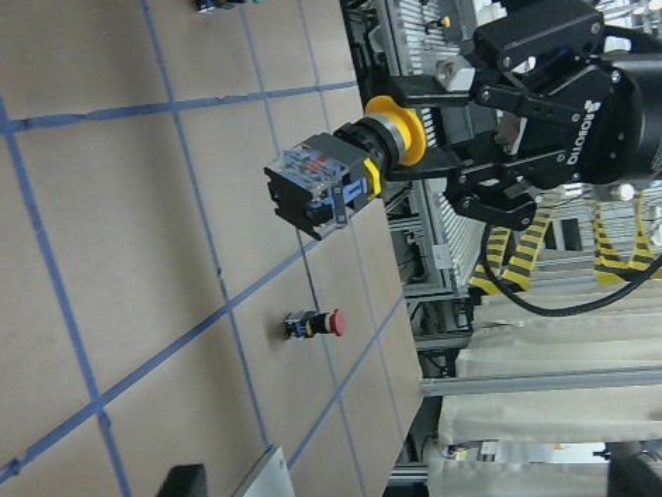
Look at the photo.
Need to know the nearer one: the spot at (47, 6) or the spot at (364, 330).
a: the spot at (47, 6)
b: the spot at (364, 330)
a
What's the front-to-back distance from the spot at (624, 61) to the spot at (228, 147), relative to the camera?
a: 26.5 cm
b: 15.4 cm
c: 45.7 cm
c
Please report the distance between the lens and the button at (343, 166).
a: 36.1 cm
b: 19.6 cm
a
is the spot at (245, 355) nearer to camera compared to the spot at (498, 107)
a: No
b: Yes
a
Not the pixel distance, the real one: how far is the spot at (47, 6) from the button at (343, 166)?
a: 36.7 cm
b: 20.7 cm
a
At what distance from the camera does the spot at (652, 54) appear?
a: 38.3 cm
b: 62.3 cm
a
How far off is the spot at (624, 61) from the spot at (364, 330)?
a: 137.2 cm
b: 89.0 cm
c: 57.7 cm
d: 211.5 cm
b
